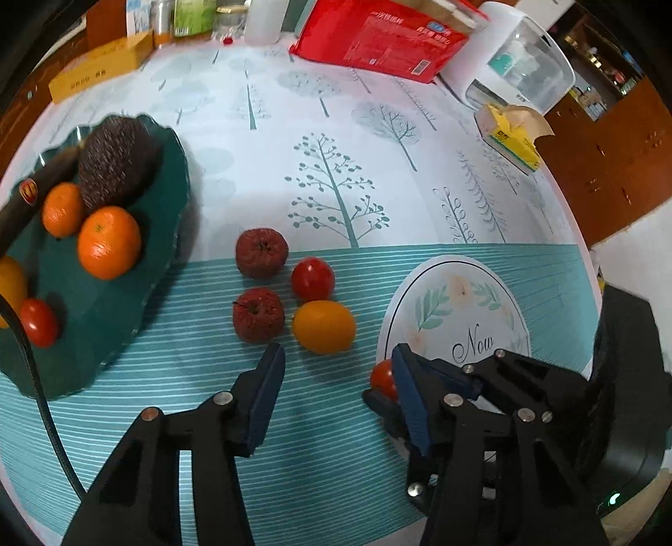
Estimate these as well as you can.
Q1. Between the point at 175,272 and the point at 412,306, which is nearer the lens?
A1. From the camera's viewpoint, the closer of the point at 412,306 and the point at 175,272 is the point at 175,272.

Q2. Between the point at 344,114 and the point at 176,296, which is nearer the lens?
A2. From the camera's viewpoint, the closer of the point at 176,296 and the point at 344,114 is the point at 176,296.

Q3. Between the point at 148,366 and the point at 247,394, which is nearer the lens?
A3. From the camera's viewpoint, the closer of the point at 247,394 and the point at 148,366 is the point at 247,394.

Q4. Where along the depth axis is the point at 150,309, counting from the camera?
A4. In camera coordinates, the point at 150,309 has a depth of 13.1 cm.

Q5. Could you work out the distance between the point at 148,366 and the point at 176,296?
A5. The point at 176,296 lies at a distance from the point at 148,366 of about 4.8 cm.

